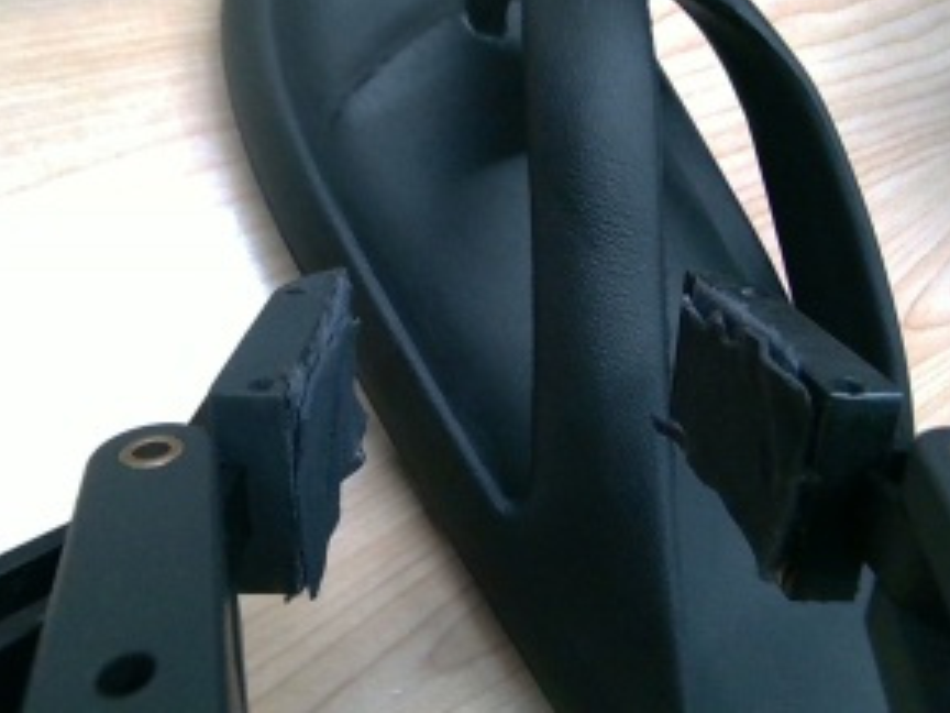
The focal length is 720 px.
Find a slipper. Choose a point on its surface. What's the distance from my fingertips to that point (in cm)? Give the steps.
Where the fingertips would meet: pixel (510, 357), depth ≈ 11.2 cm
Slipper: pixel (483, 160), depth ≈ 17.2 cm
Ahead = object depth - fingertip depth = 17.2 - 11.2 = 6.0 cm
Right of the fingertips ≈ -0.1 cm
Down from the fingertips ≈ -4.4 cm
Total distance = √(ahead² + right² + down²) = √(6.0² + (-0.1)² + (-4.4)²) = 7.4 cm
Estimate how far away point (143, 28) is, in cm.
16.7
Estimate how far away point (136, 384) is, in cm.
14.3
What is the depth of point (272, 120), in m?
0.150
